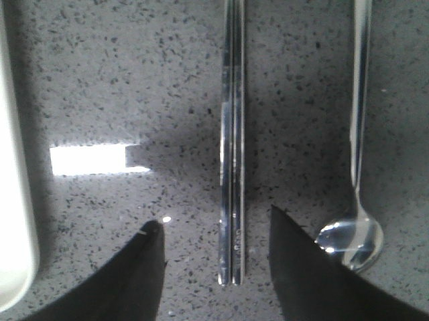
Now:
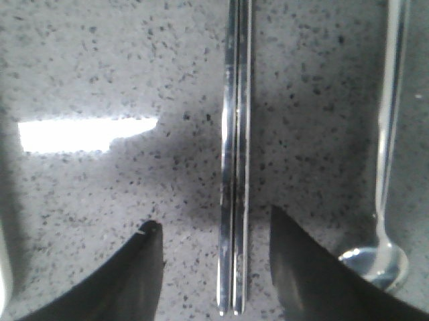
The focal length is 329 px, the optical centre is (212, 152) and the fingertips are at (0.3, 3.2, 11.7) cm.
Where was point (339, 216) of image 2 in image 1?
[322, 195]
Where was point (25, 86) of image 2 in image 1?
[56, 87]
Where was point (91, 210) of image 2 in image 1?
[109, 194]
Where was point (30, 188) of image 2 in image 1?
[57, 175]
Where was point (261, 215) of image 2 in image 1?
[255, 196]
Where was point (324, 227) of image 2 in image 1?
[309, 205]
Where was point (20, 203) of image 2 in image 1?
[48, 189]
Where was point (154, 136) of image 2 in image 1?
[164, 128]
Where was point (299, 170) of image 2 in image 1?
[287, 155]
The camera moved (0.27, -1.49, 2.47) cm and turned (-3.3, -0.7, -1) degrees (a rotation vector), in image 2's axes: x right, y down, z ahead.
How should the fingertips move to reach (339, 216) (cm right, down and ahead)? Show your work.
Match in image 1: (322, 195)
Lens distortion: small
With the camera's turn undone = (322, 195) rotated by (3.3, 0.7, 1) degrees = (325, 178)
Parallax in y = 178 − 216 = -38 px
Pixels from centre = 178 − 152 = 26 px
Depth = (focal length × move down − pixels from centre × move ahead) ÷ parallax = (329 × (-1.49) − 26 × 2.47) ÷ (-38) = (-490.21 − 64.22) ÷ (-38) = -554.43 ÷ (-38) = 14.6 cm
Right of the camera = (x − centre x) × depth ÷ focal length = (339 − 212) × 14.6 ÷ 329 = 5.6 cm
Down from the camera = (y − centre y) × depth ÷ focal length = (216 − 152) × 14.6 ÷ 329 = 2.8 cm
From the fingertips = (right, down, depth) − fingertips = (5.6, 2.8, 14.6) − (0.3, 3.2, 11.7) = (5.3, -0.4, 2.9) cm
Between the fingers? no
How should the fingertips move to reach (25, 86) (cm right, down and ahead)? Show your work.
Match in image 1: (56, 87)
Lens distortion: small
With the camera's turn undone = (56, 87) rotated by (3.3, 0.7, 1) degrees = (60, 65)
Parallax in x = 60 − 25 = 35 px
Pixels from centre = 60 − 212 = -152 px
Depth = (focal length × move right − pixels from centre × move ahead) ÷ parallax = (329 × 0.27 − (-152) × 2.47) ÷ 35 = (88.83 − (-375.44)) ÷ 35 = 464.27 ÷ 35 = 13.3 cm
Right of the camera = (x − centre x) × depth ÷ focal length = (25 − 212) × 13.3 ÷ 329 = -7.6 cm
Down from the camera = (y − centre y) × depth ÷ focal length = (86 − 152) × 13.3 ÷ 329 = -2.7 cm
From the fingertips = (right, down, depth) − fingertips = (-7.6, -2.7, 13.3) − (0.3, 3.2, 11.7) = (-7.9, -5.9, 1.6) cm
Between the fingers? no
